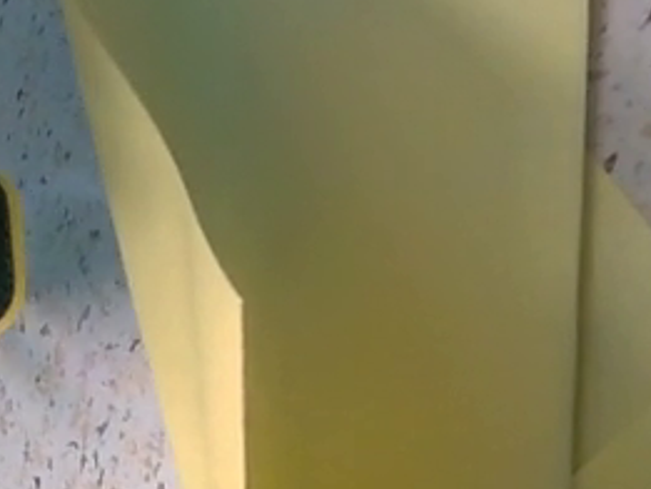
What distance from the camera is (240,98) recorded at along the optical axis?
0.126 metres

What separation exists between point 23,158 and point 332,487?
0.116m

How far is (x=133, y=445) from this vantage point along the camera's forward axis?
0.462 ft

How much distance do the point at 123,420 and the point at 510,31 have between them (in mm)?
79

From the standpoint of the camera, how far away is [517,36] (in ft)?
0.337

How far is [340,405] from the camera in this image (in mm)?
103

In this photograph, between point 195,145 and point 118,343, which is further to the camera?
point 118,343

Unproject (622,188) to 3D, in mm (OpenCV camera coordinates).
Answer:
(27, -5, 92)

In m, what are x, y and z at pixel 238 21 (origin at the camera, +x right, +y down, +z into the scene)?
(-0.012, -0.029, 0.132)

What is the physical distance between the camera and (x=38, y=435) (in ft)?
0.532

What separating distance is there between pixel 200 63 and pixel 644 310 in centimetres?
7.0

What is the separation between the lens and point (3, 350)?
0.179 metres

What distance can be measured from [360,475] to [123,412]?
0.186 feet

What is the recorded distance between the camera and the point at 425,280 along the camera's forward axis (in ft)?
0.330

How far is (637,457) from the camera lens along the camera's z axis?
83mm

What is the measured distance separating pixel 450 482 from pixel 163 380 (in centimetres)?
5.2

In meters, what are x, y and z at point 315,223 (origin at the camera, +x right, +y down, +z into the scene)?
(-0.001, -0.002, 0.112)

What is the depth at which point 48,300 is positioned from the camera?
6.69 inches

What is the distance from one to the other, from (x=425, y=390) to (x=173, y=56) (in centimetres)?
6.3
